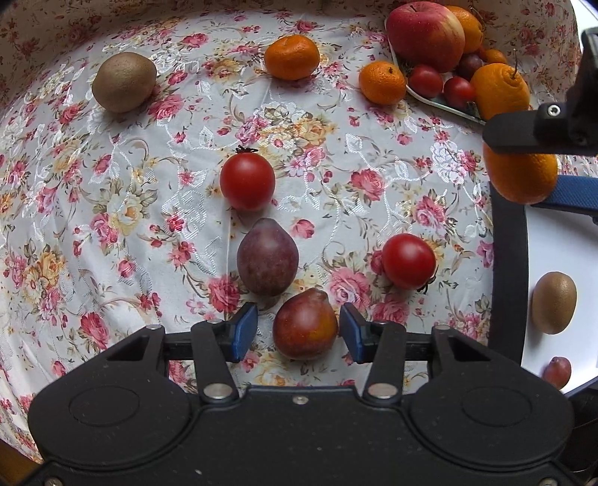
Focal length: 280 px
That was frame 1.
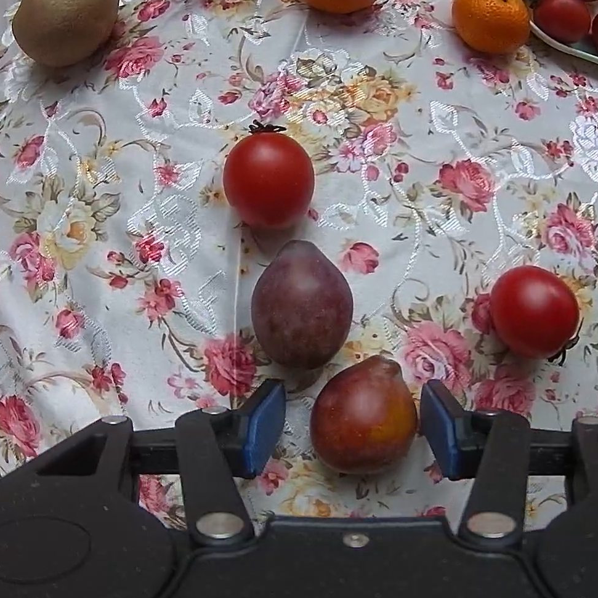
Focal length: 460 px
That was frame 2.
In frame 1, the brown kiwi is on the left.
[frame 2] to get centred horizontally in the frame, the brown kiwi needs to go right.
